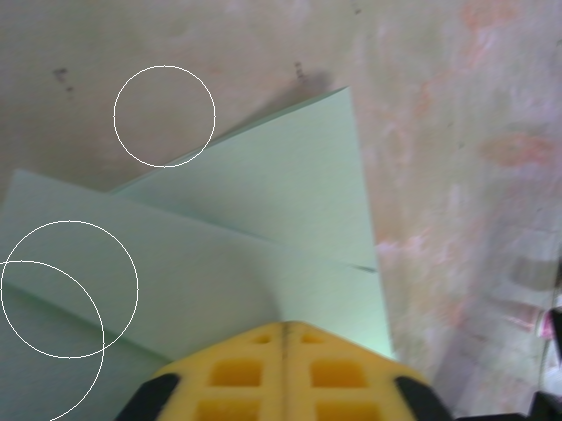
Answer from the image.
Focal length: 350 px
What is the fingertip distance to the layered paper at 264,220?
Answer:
Approx. 3.0 centimetres.
